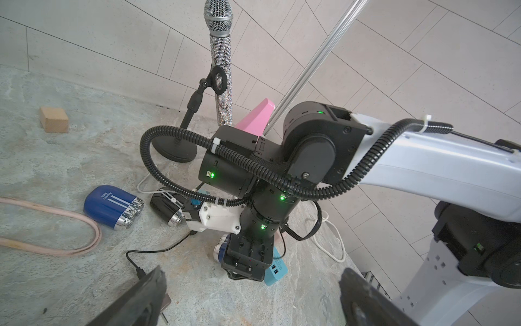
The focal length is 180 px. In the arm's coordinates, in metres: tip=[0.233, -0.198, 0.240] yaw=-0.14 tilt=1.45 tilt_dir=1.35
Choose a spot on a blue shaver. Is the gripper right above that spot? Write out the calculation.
Blue shaver: at (111, 206)
Where the gripper would land: below the image
Error right in the image ≈ -0.120 m
Error up in the image ≈ 0.149 m
Image right, in the arm's axes = (cos(yaw), sin(yaw)) = (cos(-0.14), sin(-0.14)) = (0.990, -0.140)
Image up, in the arm's axes = (-sin(yaw), cos(yaw)) = (0.140, 0.990)
Move = error right × image right + error up × image up = -0.120 × (0.990, -0.140) + 0.149 × (0.140, 0.990) = (-0.098, 0.164) m
Goal = tip + move = (0.233, -0.198) + (-0.098, 0.164) = (0.135, -0.034) m
Length of the move = √((-0.098)² + 0.164²) = 0.191 m
Lined up (within 0.02 m)? 0.191 ≥ 0.02, so no
